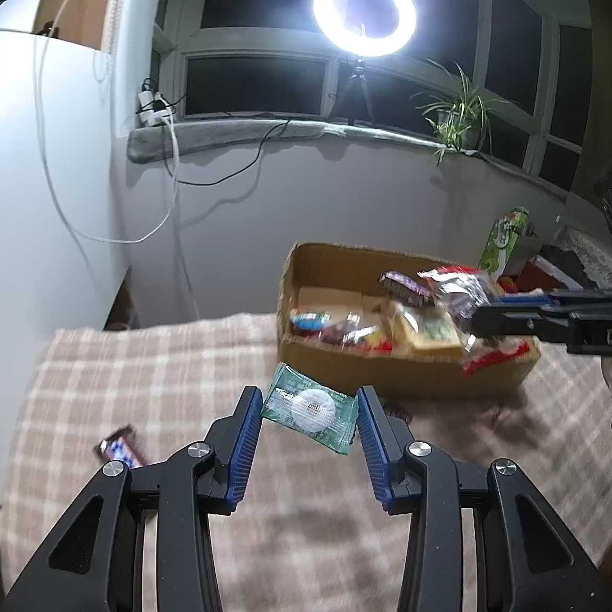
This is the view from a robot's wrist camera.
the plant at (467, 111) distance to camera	545 mm
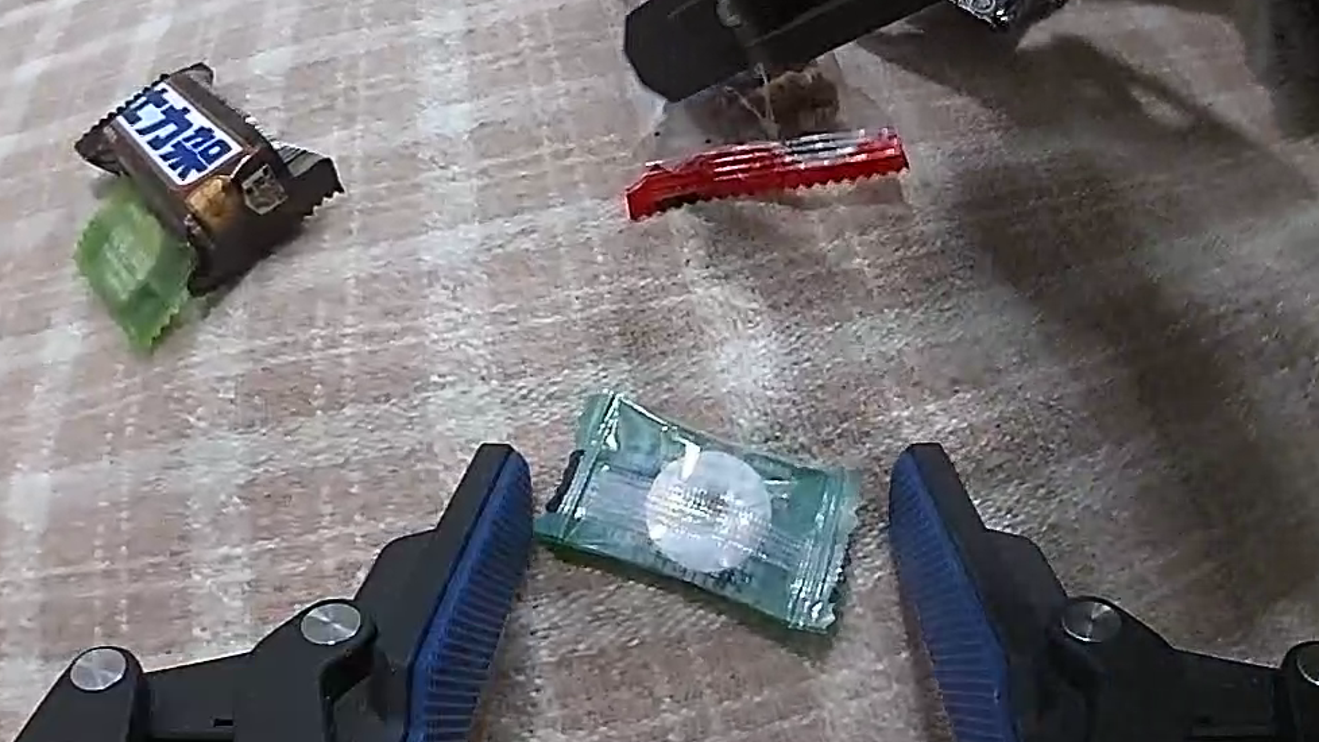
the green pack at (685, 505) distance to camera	117 mm
